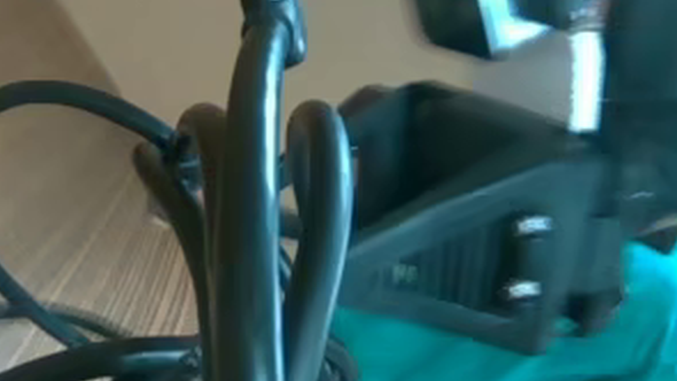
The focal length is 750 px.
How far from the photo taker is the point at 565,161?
9.00 inches

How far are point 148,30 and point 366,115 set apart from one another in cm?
63.5

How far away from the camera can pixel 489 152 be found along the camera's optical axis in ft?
0.823

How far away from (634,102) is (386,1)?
56.1 cm

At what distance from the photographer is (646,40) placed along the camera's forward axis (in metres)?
0.290

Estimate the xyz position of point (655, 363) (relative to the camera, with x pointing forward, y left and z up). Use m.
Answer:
(1.066, -0.419, -0.229)

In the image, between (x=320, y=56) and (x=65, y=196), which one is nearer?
(x=65, y=196)

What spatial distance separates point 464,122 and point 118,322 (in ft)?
1.608

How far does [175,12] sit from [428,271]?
680 mm

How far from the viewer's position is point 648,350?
106.7 cm

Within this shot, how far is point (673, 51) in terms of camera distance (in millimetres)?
289

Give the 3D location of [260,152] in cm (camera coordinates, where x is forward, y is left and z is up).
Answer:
(7.8, 0.8, 0.4)

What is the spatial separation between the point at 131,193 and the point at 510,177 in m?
0.630

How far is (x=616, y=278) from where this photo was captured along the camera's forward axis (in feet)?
0.822

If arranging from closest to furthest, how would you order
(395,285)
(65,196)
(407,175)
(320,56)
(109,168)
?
(395,285) → (407,175) → (65,196) → (109,168) → (320,56)

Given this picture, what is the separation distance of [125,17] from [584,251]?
2.322 ft

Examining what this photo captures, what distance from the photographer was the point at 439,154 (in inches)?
10.71

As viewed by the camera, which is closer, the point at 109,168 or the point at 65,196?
the point at 65,196

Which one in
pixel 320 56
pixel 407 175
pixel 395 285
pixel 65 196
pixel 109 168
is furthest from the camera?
pixel 320 56

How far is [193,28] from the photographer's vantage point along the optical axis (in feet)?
2.759

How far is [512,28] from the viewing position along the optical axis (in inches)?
9.60

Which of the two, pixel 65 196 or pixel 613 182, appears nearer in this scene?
pixel 613 182

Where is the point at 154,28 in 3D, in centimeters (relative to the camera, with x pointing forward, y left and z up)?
(84.0, 21.5, 18.9)
